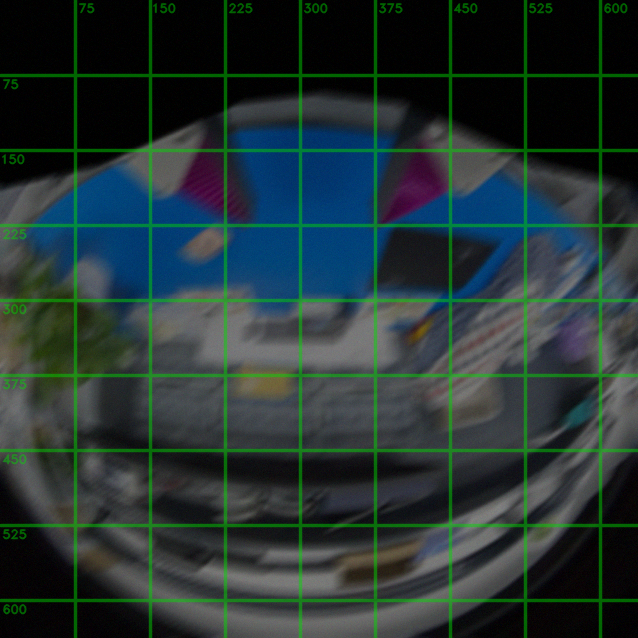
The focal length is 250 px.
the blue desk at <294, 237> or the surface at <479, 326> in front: The blue desk at <294, 237>.
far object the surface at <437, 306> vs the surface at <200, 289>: The surface at <437, 306>.
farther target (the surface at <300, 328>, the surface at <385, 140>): The surface at <300, 328>.
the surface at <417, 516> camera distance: 0.620 m.
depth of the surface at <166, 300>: 0.602 m.
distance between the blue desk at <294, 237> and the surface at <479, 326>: 0.534 m.
